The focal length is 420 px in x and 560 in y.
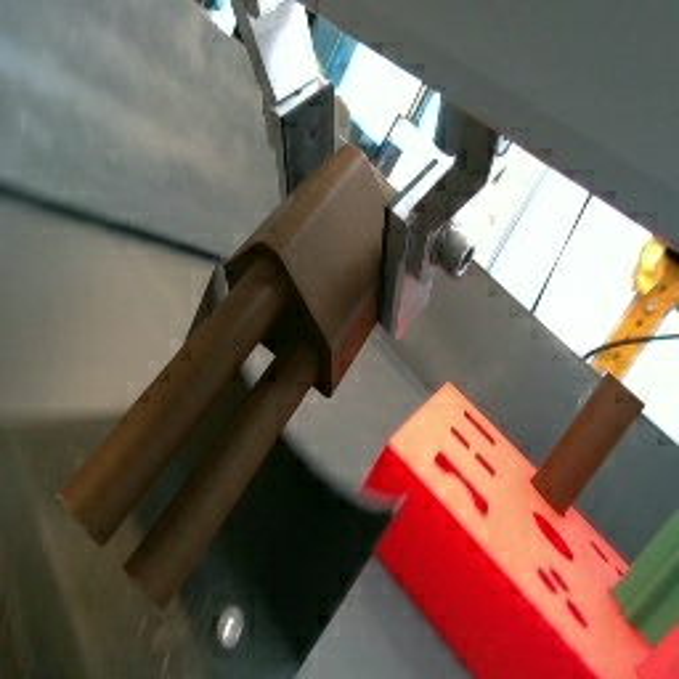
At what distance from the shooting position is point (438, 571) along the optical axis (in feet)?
0.79

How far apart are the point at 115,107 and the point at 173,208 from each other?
7.5cm

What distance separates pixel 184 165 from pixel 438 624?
360 mm

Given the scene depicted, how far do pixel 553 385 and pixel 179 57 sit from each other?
509 mm

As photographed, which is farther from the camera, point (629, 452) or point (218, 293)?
point (629, 452)

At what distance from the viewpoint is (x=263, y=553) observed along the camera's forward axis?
17.5 cm

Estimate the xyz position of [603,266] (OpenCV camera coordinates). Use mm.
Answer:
(1159, -234, 1751)

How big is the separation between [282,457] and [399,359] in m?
0.44

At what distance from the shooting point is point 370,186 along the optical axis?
12.2 centimetres

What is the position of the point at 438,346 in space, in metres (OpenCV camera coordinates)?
(0.149, 0.007, 0.576)

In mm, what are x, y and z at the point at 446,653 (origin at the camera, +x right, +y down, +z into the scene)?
(66, 135, 235)

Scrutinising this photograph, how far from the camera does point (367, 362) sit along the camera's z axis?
1.646 feet

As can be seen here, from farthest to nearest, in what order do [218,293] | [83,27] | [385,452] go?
[83,27], [385,452], [218,293]

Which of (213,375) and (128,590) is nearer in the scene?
(213,375)

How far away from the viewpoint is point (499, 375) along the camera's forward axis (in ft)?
1.77

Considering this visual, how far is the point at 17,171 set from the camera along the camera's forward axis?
27.5 cm

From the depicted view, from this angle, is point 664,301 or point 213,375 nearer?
point 213,375

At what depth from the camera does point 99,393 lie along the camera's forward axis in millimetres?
208

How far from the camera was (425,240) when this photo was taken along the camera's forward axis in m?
0.11

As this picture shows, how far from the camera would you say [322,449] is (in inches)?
11.94

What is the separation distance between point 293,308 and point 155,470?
0.146 feet

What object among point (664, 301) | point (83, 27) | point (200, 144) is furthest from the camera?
point (664, 301)

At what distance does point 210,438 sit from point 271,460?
37 mm
